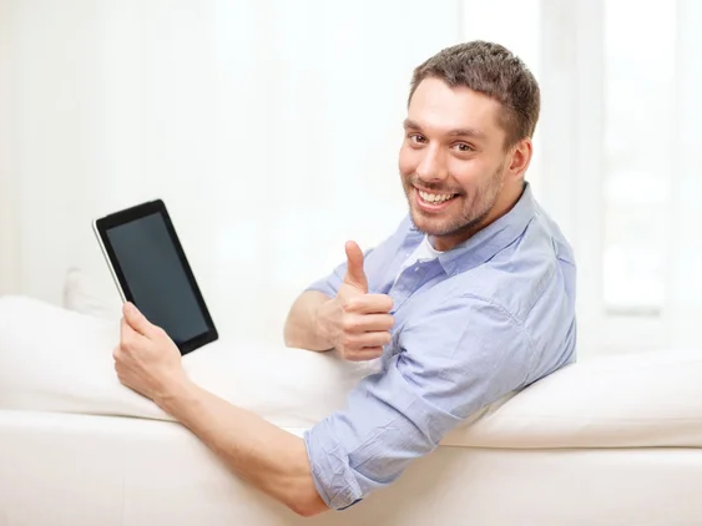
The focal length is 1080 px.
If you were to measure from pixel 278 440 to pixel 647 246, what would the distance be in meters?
1.97

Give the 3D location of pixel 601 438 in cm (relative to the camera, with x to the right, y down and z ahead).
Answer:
(33, 23, 144)

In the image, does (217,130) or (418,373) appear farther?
(217,130)

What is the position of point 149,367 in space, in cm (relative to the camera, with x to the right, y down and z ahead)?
(-29, 15, 157)

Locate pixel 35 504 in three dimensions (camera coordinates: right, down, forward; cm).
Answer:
(-46, 35, 158)

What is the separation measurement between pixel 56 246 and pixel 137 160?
379 millimetres

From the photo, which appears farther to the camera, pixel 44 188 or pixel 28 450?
pixel 44 188

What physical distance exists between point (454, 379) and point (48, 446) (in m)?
0.60

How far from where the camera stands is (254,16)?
316cm

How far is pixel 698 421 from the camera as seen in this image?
4.63 ft

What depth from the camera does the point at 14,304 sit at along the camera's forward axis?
1663 millimetres

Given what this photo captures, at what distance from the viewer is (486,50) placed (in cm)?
166

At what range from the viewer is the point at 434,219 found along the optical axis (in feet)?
5.46

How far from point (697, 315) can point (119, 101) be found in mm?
1791

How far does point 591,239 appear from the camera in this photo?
10.2ft

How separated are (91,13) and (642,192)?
67.6 inches

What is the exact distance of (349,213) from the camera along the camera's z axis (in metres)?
3.19

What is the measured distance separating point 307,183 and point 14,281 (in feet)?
3.24

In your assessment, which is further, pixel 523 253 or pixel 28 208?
pixel 28 208

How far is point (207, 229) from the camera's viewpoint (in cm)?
324

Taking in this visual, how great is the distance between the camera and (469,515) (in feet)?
4.88
